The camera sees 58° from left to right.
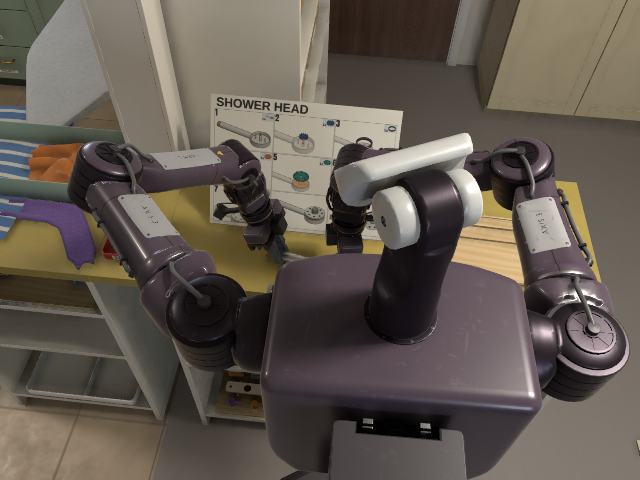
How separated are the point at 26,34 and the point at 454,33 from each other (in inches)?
85.24

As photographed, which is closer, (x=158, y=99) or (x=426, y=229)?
(x=426, y=229)

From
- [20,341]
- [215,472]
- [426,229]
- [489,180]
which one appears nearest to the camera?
[426,229]

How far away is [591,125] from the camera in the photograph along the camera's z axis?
2.959 meters

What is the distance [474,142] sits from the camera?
2.857 meters

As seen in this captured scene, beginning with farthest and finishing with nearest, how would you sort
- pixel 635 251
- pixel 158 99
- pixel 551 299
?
pixel 635 251
pixel 158 99
pixel 551 299

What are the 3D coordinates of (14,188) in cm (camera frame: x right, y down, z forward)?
(-73.2, -12.3, 137.4)

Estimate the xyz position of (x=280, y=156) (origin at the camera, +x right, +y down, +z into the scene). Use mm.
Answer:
(-89, -188, 1289)

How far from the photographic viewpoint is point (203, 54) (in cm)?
130.8

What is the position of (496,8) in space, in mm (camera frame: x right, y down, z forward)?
(896, -1175, 2909)

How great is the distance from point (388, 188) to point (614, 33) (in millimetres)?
2566

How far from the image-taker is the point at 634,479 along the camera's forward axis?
185.5cm

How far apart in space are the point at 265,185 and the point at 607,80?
7.363 feet

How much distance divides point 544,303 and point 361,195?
13.01 inches

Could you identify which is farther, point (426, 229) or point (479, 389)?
point (479, 389)

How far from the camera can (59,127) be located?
1471mm

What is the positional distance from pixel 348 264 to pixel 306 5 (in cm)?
113.2

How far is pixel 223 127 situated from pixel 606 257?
1.857 meters

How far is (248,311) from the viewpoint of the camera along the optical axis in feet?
2.195

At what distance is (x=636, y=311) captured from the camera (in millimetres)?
2257

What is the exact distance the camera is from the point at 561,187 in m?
1.470

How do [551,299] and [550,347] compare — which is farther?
[551,299]

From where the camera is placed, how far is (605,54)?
8.631ft
